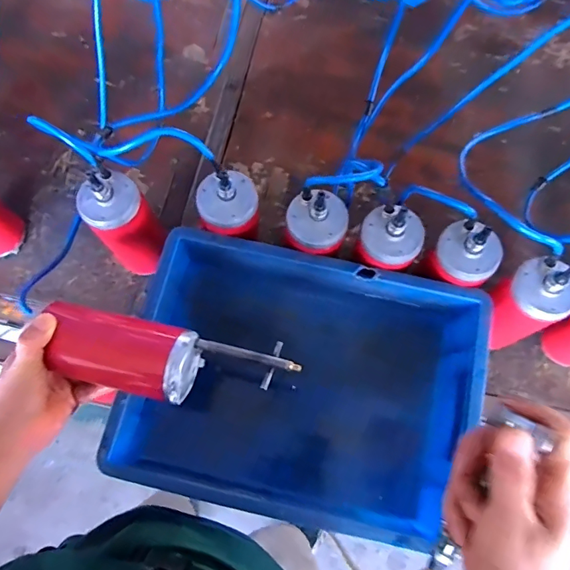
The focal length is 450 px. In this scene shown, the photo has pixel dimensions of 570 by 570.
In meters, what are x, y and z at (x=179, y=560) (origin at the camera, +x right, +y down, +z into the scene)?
(-0.100, 0.260, 0.408)

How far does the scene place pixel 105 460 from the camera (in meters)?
0.468

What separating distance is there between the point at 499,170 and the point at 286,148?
1.191ft

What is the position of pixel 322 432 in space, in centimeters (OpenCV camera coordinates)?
(5.4, 21.6, 64.2)

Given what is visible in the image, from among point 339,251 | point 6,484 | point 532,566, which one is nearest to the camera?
point 532,566

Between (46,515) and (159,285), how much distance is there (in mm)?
1116

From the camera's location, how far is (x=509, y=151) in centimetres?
76.7

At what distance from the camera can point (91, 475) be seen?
1309 millimetres

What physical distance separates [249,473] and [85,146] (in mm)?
477

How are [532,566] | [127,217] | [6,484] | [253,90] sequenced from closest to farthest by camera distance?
[532,566]
[6,484]
[127,217]
[253,90]

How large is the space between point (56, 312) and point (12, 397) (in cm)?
9.2

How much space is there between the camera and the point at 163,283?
534mm

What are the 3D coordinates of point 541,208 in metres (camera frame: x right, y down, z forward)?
(0.415, -0.123, 0.730)

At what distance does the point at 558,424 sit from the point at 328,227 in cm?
31.4

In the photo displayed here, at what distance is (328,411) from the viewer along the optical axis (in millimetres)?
646

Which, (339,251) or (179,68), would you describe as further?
(179,68)

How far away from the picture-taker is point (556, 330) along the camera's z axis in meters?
0.613

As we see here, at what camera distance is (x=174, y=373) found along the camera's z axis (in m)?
0.432

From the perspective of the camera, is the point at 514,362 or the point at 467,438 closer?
the point at 467,438

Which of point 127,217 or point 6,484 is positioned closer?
point 6,484

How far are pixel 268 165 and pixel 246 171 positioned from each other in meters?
0.038

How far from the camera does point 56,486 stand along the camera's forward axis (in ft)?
4.187

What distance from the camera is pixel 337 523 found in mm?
472
